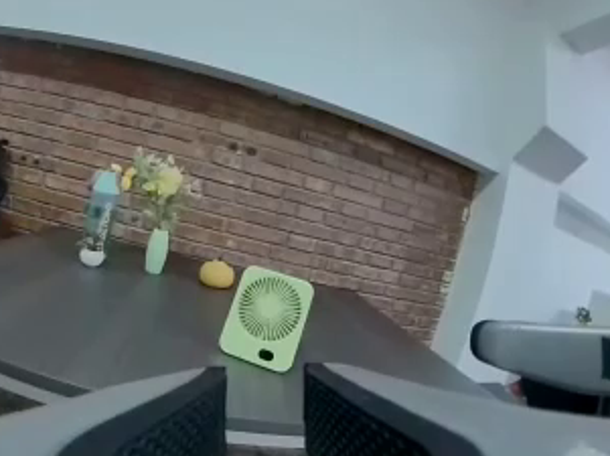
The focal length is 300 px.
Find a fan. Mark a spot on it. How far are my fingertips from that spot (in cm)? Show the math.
Where the fingertips would meet: pixel (294, 357), depth ≈ 11.0 cm
Fan: pixel (270, 302), depth ≈ 54.2 cm
Forward = object depth - fingertip depth = 54.2 - 11.0 = 43.2 cm
Right of the fingertips ≈ -1.4 cm
Down from the fingertips ≈ 10.2 cm
Total distance = √(forward² + right² + down²) = √(43.2² + (-1.4)² + 10.2²) = 44.4 cm
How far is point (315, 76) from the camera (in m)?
1.03
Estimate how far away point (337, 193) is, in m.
1.23
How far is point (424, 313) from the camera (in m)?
1.35
